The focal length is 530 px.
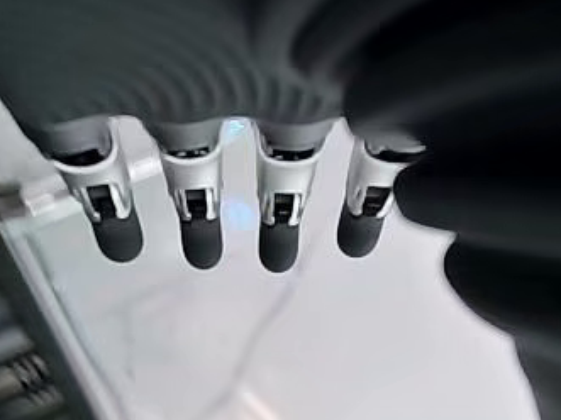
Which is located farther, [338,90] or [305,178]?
[305,178]

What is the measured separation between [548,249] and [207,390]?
58.4cm

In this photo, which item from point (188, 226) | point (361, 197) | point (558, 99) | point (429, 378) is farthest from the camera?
point (429, 378)

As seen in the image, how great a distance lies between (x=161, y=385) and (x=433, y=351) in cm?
34.8

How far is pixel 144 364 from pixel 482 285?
0.56 m

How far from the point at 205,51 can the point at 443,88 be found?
0.106 feet

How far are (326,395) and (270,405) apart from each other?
0.07 m

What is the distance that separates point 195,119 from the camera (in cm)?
9.2

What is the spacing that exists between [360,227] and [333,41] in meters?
0.11

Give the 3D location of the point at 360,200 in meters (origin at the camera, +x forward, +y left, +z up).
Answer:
(0.158, -0.024, 0.002)

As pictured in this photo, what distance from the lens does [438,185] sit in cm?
7.0

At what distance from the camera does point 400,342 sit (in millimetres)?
663

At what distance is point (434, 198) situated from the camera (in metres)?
0.07

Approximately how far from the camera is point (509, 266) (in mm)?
67

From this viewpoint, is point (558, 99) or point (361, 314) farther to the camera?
point (361, 314)

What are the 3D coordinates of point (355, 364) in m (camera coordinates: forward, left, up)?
(0.646, -0.095, -0.195)

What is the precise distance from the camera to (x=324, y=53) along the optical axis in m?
0.07

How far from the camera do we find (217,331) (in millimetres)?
599

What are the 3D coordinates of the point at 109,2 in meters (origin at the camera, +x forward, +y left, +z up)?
(0.067, 0.020, 0.024)

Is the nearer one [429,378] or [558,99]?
[558,99]

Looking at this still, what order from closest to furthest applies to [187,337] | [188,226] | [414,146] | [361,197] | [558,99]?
1. [558,99]
2. [414,146]
3. [361,197]
4. [188,226]
5. [187,337]

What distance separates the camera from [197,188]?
0.535ft

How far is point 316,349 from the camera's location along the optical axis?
24.87 inches
